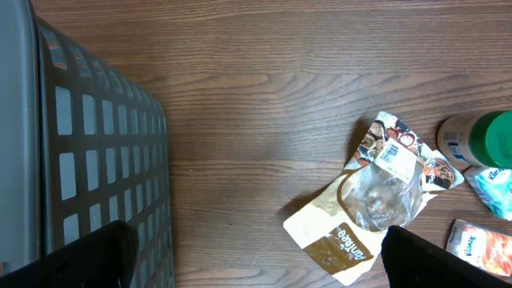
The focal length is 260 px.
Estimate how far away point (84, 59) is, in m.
0.16
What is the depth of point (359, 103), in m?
0.37
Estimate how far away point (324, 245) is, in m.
0.33
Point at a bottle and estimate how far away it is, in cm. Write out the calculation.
Position in the image: (475, 133)
Edges: (474, 113), (474, 164)
Size in the image = 164 - 113 = 51 px
Real size ≈ 6.2 cm
Depth = focal length · real size / size in the image = 260 · 6.2 / 51 = 31.6 cm
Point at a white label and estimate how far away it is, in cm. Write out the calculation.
Position in the image: (395, 160)
Edges: (390, 173), (406, 149)
Size in the image = √((406 - 390)² + (173 - 149)²) = 29 px
Real size ≈ 3.5 cm
Depth = focal length · real size / size in the image = 260 · 3.5 / 29 = 31.4 cm
